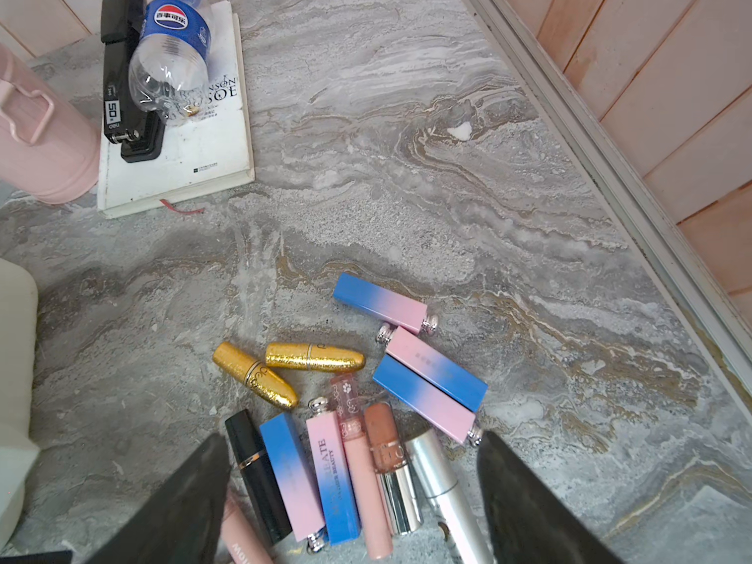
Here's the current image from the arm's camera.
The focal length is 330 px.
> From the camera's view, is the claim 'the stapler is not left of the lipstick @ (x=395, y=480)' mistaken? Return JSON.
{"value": "yes"}
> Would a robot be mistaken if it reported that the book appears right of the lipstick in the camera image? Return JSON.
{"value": "yes"}
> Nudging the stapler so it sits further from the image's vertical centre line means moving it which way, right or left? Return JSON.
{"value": "left"}
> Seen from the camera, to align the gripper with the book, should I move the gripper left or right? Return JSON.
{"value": "left"}
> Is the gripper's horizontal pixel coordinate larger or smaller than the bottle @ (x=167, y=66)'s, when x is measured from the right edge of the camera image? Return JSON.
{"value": "smaller"}
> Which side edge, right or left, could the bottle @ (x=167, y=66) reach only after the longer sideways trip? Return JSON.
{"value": "right"}
